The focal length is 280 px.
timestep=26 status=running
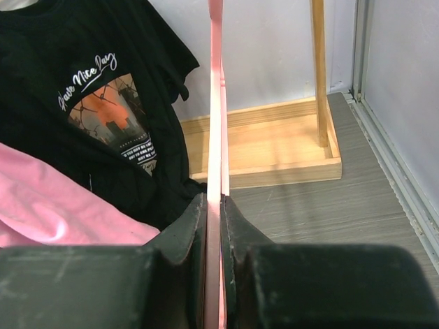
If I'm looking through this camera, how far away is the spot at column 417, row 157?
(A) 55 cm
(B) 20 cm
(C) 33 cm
(A)
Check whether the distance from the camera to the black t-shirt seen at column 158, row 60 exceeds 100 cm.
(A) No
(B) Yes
(A)
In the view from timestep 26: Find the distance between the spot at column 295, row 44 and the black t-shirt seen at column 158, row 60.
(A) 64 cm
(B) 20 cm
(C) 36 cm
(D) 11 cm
(C)
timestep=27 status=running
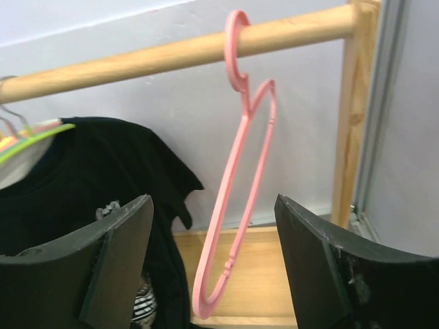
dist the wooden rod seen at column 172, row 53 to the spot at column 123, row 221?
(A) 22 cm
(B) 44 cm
(A)
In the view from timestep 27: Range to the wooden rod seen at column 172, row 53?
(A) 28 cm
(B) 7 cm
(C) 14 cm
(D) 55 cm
(A)
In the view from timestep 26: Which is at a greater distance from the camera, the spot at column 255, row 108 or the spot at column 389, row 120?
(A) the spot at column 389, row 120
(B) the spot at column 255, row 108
(B)
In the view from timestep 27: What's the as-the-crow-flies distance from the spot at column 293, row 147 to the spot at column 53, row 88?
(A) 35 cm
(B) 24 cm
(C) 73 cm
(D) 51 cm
(D)
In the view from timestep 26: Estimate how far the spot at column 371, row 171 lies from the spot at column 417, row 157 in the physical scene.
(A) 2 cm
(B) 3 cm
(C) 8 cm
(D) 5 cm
(C)
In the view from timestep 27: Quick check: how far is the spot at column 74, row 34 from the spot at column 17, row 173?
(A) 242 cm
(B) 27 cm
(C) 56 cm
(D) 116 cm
(B)
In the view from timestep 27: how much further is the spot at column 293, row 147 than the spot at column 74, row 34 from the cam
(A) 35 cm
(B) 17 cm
(B)
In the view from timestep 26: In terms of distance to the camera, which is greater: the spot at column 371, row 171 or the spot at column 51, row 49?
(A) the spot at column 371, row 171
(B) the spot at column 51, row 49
(A)
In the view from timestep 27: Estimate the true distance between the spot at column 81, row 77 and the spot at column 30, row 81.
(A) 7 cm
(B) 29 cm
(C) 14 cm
(A)
